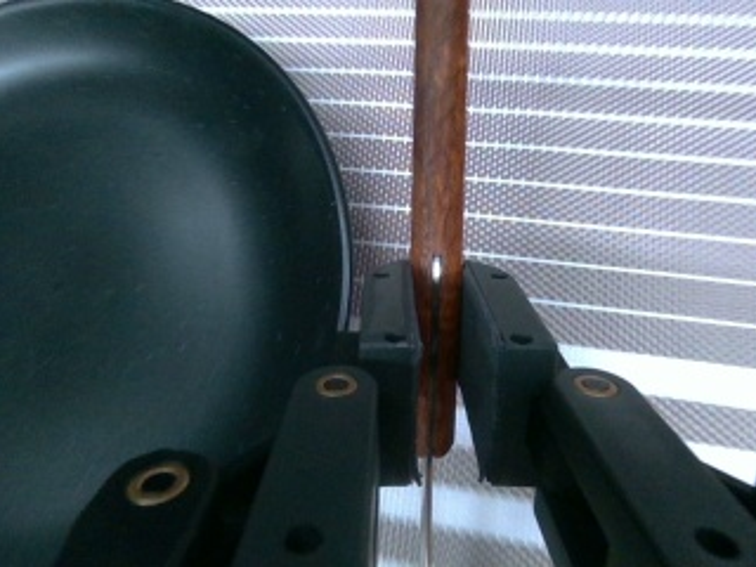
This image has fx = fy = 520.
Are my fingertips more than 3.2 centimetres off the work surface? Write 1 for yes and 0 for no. 1.
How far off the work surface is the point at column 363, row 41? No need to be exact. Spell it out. Zero centimetres.
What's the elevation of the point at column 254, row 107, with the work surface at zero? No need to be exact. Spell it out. Two centimetres.
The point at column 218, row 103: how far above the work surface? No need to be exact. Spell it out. Two centimetres.
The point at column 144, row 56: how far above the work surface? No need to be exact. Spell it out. Two centimetres.
